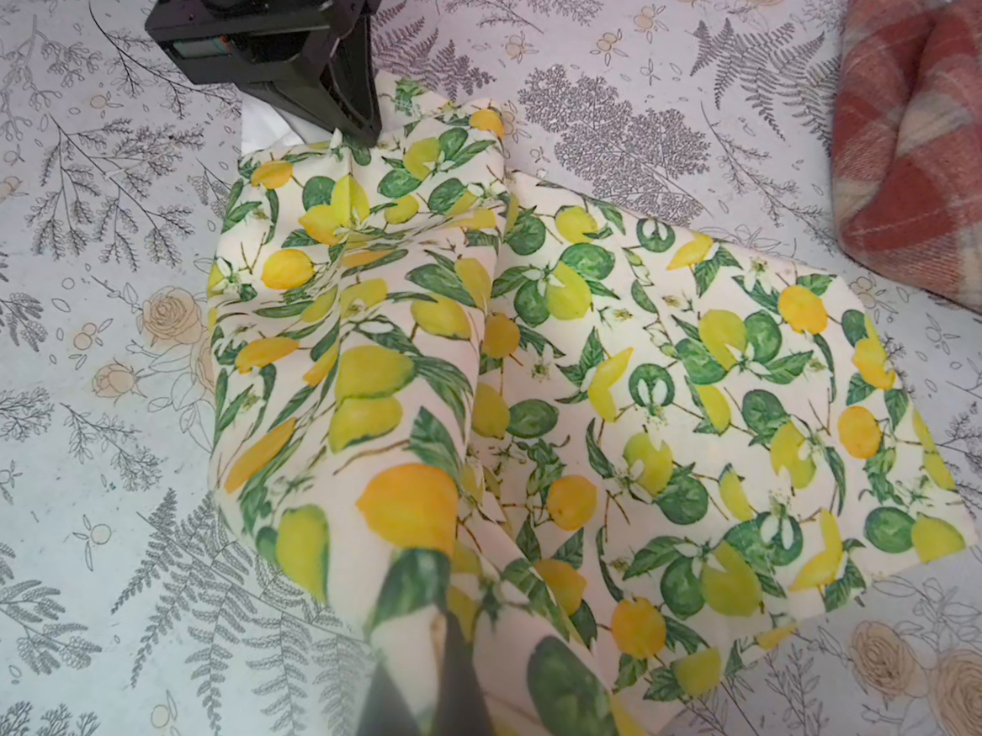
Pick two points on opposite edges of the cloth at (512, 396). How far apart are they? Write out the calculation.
Real span ≈ 32.4 cm
Edges: (249, 157), (779, 639)
Apparent span = √((779 - 249)² + (639 - 157)²) = 716 px
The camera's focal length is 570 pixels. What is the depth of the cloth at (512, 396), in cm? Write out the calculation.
Distance = focal length × real span / apparent span = 570 × 32.4 / 716 = 25.8 cm
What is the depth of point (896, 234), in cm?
28.9
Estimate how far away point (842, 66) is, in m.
0.361
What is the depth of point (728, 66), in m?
0.372
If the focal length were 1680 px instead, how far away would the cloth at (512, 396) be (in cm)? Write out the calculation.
Distance = focal length × real span / apparent span = 1680 × 32.4 / 716 = 76.0 cm
